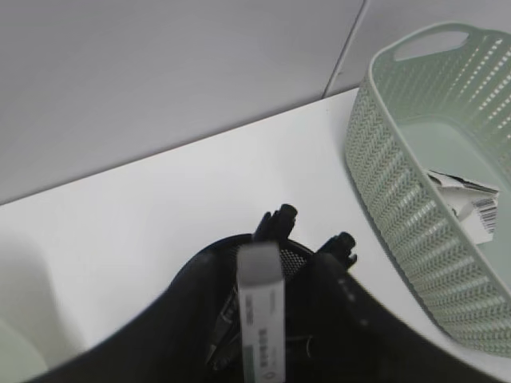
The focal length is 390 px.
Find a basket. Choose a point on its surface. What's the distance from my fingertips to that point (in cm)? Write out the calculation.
Where the fingertips would meet: at (262, 280), depth ≈ 12.0 cm
Basket: at (433, 111), depth ≈ 35.4 cm
Forward = object depth - fingertip depth = 35.4 - 12.0 = 23.4 cm
Right of the fingertips ≈ 15.7 cm
Down from the fingertips ≈ -9.1 cm
Straight-line distance = √(forward² + right² + down²) = √(23.4² + 15.7² + (-9.1)²) = 29.6 cm
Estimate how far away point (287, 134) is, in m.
0.330
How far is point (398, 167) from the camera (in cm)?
23.8
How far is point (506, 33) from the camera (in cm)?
29.5
